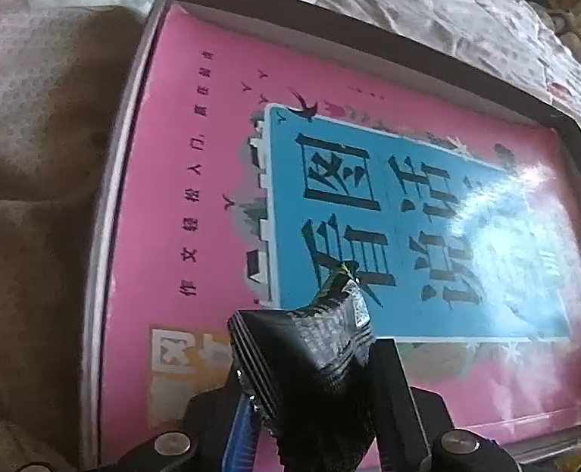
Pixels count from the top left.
Prompt: Depth estimate for point (578, 299), please. Answer in centimetres.
Response: The z-distance from the camera to point (578, 299) is 23.2 centimetres.

Prompt: Compute the norm of the vector from point (570, 43) to point (503, 32). Answer in centimetres.
Response: Between point (570, 43) and point (503, 32), the distance is 108.1 centimetres.

Prompt: Between point (555, 281) and point (229, 14), what's the distance? Answer in centimetres.
Response: Measured in 3D, the distance from point (555, 281) to point (229, 14) is 23.0 centimetres.

Prompt: Which sits further from the lens, point (570, 43) or point (503, 32)?
Response: Between point (503, 32) and point (570, 43), the greater distance from the camera belongs to point (570, 43).

